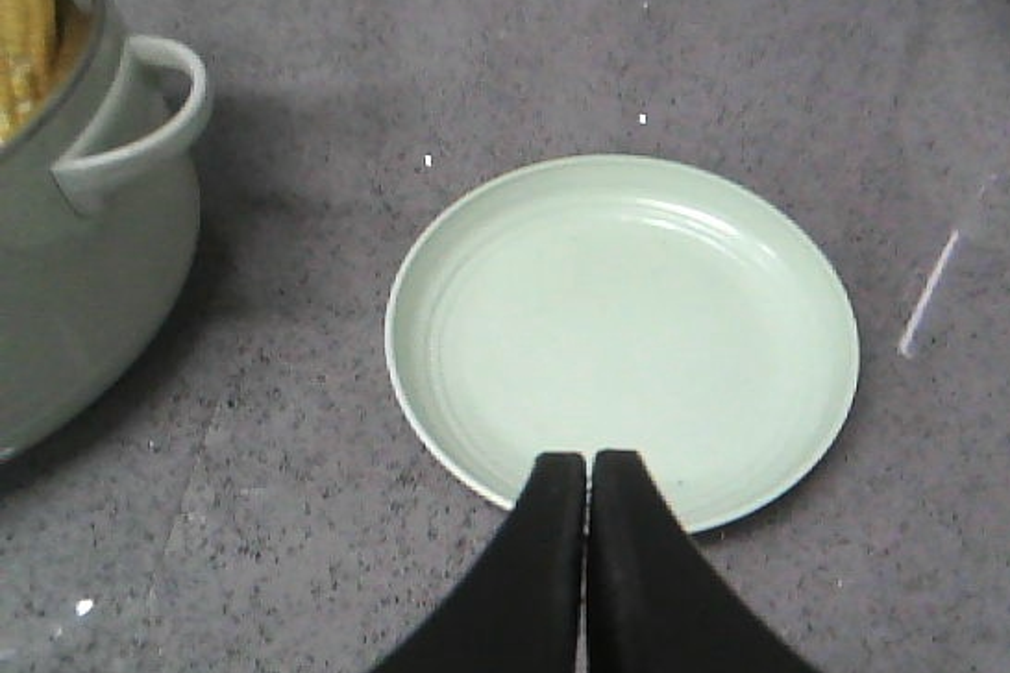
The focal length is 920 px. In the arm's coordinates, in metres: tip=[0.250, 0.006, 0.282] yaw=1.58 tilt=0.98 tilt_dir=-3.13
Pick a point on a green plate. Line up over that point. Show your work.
Green plate: pixel (629, 300)
Spot straight below the gripper: below the picture
Gap right in the picture ≈ 0.022 m
Gap up in the picture ≈ 0.189 m
Picture right, in the arm's axes = (cos(yaw), sin(yaw)) = (cos(1.58), sin(1.58)) = (-0.009, 1.000)
Picture up, in the arm's axes = (-sin(yaw), cos(yaw)) = (-1.000, -0.009)
Move = gap right · picture right + gap up · picture up = 0.022 · (-0.009, 1.000) + 0.189 · (-1.000, -0.009) = (-0.189, 0.020) m
Target = tip + move = (0.250, 0.006) + (-0.189, 0.020) = (0.061, 0.026) m
Length of the move = √((-0.189)² + 0.020²) = 0.190 m
Lined up already (within 0.02 m)? 0.190 ≥ 0.02, so no
